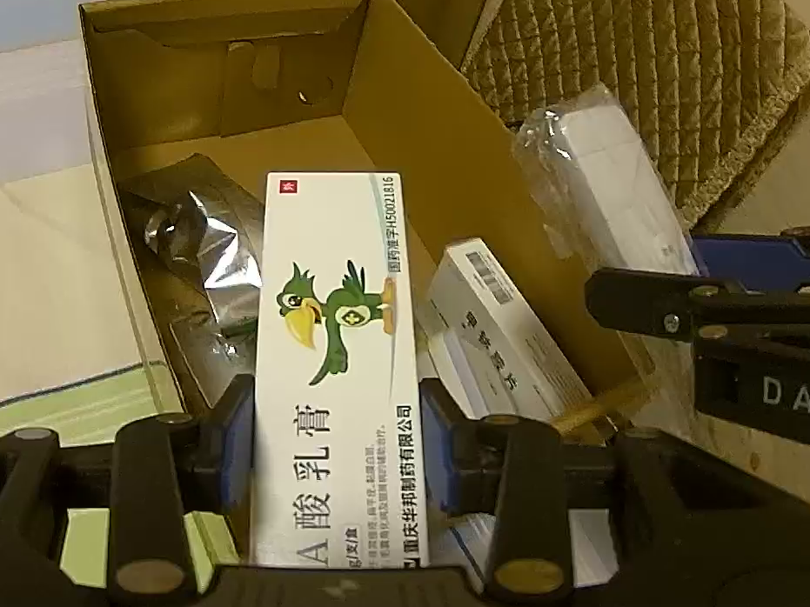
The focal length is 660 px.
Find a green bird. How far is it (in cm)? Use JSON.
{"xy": [347, 304], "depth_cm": 15.3}
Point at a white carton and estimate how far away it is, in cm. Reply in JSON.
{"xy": [338, 442], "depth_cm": 13.5}
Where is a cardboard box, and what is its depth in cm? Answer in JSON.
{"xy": [260, 77], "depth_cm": 47.9}
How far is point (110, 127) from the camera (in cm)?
45.4
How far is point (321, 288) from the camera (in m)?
0.15
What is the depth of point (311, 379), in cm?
14.2
